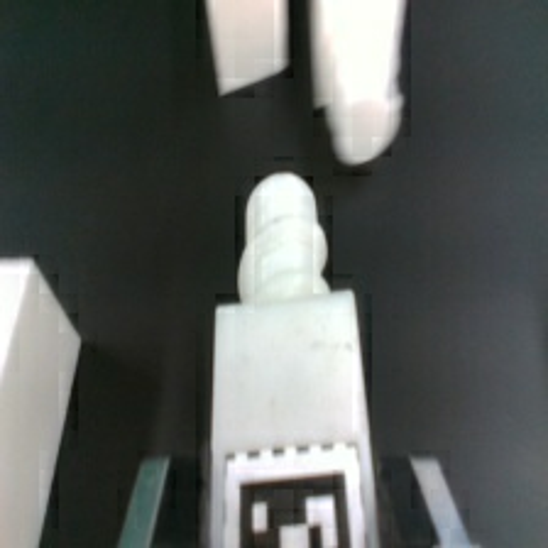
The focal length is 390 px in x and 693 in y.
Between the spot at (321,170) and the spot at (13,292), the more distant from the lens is the spot at (321,170).
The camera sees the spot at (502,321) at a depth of 13 centimeters.
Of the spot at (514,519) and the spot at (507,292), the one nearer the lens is the spot at (514,519).
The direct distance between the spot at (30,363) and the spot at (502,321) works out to 15 centimeters.
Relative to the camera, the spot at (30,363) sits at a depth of 12 centimeters.
